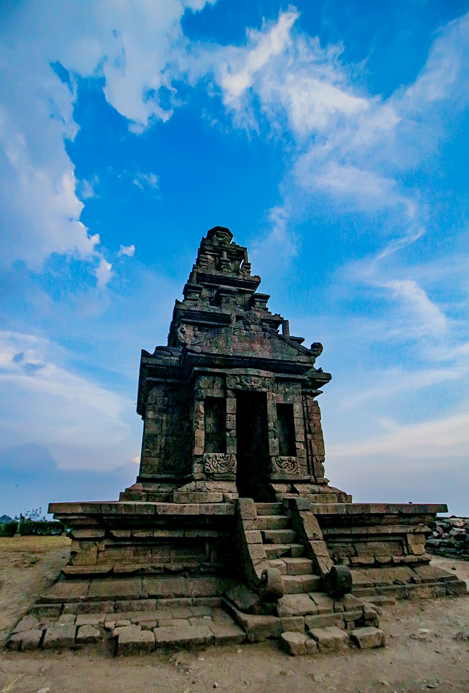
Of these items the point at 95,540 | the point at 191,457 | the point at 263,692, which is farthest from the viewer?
the point at 191,457

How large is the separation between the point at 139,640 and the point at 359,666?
2.92 m

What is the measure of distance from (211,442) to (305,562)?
415 cm

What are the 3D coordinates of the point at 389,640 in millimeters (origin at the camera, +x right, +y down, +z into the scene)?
(2307, 4387, 5566)

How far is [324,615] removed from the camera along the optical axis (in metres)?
5.57

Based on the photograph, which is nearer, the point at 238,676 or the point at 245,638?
the point at 238,676

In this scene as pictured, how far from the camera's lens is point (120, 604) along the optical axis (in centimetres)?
625

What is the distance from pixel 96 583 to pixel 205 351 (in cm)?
587

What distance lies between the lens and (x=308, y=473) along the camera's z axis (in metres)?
11.0

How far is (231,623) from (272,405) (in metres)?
5.67

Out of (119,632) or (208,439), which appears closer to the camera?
(119,632)

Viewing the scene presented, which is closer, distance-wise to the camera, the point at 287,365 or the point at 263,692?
the point at 263,692

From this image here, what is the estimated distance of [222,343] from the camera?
427 inches

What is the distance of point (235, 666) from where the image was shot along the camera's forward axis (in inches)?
186

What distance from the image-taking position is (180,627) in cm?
557

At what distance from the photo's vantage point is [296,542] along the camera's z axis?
291 inches

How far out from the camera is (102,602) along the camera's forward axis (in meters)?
6.25

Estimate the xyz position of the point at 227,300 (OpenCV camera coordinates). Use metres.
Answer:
(-0.30, -1.91, 15.40)

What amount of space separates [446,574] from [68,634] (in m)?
7.78

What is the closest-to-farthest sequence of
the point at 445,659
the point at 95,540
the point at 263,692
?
the point at 263,692 → the point at 445,659 → the point at 95,540

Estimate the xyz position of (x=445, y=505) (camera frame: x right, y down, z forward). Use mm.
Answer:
(5211, 3927, 9195)

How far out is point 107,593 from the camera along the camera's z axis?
21.1ft

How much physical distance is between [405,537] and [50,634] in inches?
288
